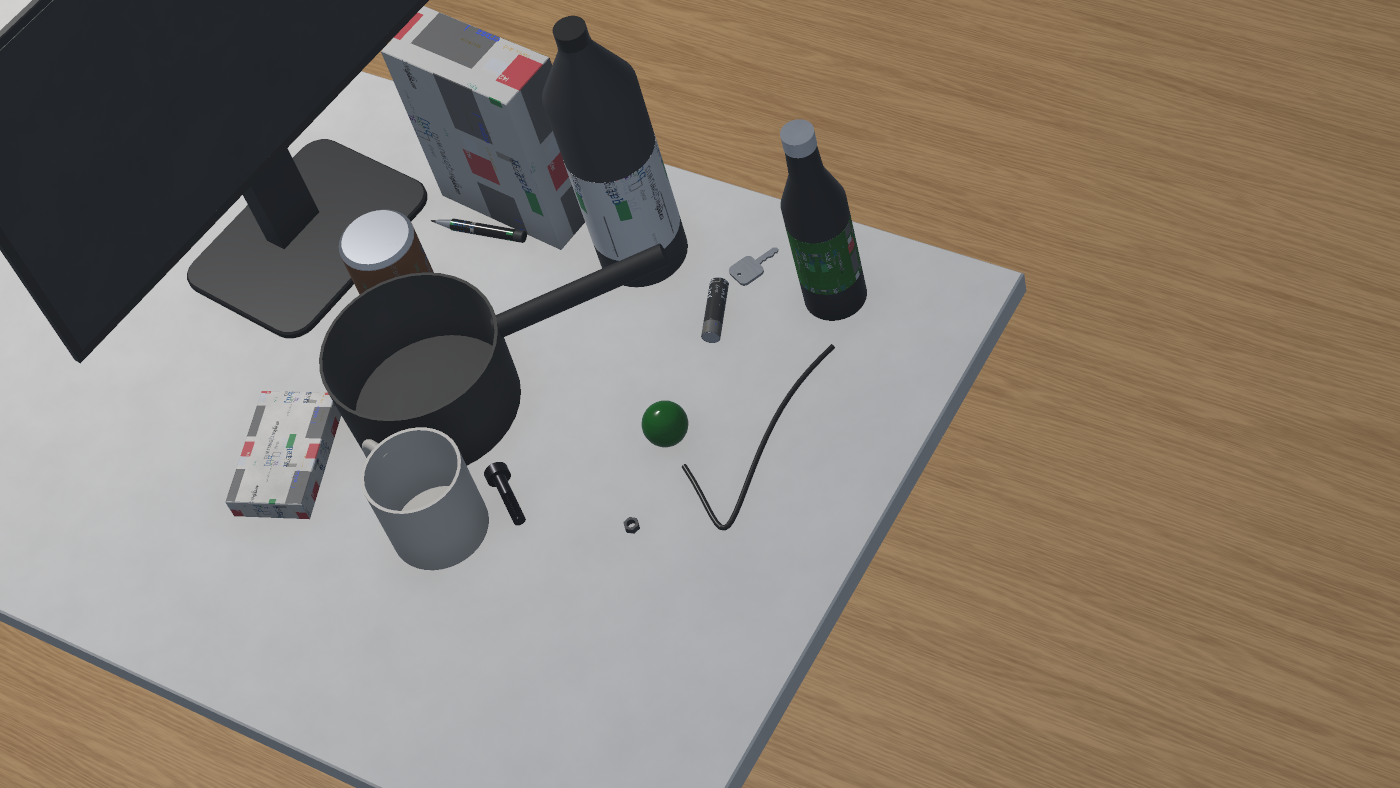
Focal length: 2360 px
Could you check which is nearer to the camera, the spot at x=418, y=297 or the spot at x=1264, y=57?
spot at x=418, y=297

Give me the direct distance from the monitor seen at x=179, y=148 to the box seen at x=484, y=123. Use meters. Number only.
0.28

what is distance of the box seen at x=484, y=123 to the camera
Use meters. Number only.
2.21

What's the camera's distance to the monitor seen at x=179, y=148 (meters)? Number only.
2.19

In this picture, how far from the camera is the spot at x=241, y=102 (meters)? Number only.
2.23

